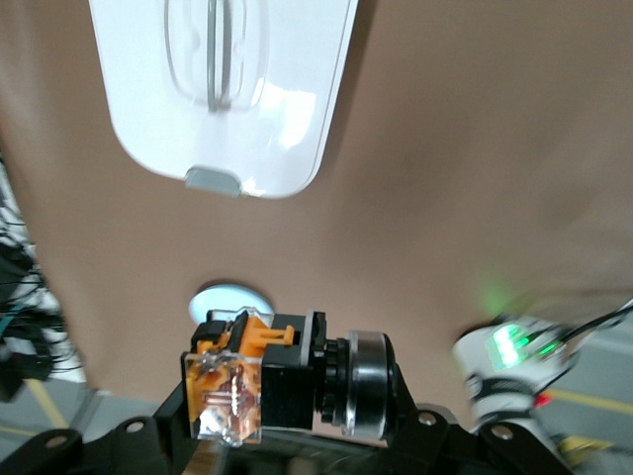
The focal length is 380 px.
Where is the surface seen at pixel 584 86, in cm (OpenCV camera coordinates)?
(34.6, -19.9, 49.3)

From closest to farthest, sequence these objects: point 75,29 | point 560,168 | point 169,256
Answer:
point 75,29, point 560,168, point 169,256

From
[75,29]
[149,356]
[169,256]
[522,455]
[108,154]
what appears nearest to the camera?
[522,455]

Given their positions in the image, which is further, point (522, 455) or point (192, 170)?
point (192, 170)

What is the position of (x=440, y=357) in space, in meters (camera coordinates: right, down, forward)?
(0.299, 0.291, 0.934)

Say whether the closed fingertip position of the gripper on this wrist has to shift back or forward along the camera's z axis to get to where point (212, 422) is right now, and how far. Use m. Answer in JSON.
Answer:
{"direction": "back", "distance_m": 0.043}

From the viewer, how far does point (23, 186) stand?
70.0cm

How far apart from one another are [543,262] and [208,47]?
661mm

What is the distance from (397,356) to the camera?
3.111 ft

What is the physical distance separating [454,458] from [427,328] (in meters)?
0.801

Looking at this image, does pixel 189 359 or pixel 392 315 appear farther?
pixel 392 315

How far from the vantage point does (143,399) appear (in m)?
1.265

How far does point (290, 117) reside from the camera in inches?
15.83

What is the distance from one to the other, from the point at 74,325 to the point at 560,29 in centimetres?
118.3

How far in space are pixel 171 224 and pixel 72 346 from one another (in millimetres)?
643

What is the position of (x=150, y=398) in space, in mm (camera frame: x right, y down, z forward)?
(-554, 526, 1254)

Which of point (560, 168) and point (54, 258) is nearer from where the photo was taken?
point (560, 168)

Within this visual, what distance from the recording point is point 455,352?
0.898 meters

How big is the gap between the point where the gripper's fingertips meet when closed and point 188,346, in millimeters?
943

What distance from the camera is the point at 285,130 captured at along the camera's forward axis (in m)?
0.413

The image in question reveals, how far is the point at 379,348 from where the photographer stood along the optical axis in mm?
129

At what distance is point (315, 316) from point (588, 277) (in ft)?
2.541

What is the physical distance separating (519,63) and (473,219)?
0.829ft

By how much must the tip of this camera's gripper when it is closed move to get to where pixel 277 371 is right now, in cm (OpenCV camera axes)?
(-0.1, -2.1, -5.1)

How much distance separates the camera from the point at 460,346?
86.9 cm

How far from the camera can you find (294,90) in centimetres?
38.4

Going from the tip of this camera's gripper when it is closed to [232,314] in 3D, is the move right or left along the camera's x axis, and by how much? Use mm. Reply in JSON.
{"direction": "left", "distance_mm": 19}
